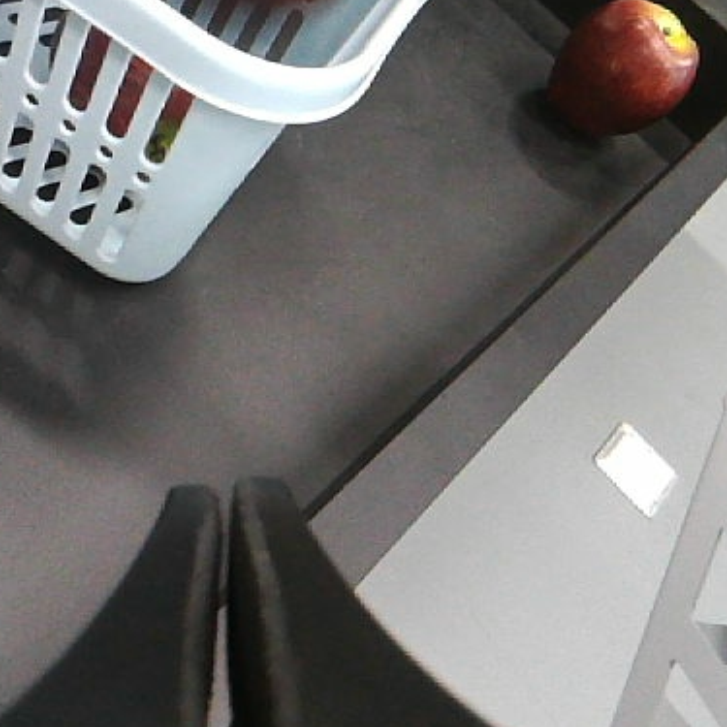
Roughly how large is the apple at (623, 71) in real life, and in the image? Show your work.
True size ~ 7.5 cm
Edge pixels: (577, 25), (666, 114)
Size in pixels = sqrt((666 - 577)**2 + (114 - 25)**2) = 126 px
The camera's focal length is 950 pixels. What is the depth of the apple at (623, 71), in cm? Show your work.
Depth = focal length * true size / size in pixels = 950 * 7.5 / 126 = 56.5 cm
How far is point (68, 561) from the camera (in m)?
0.334
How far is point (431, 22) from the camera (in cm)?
62.4
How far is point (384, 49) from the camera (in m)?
0.329
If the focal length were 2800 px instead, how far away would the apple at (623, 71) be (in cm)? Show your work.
Depth = focal length * true size / size in pixels = 2800 * 7.5 / 126 = 166.7 cm
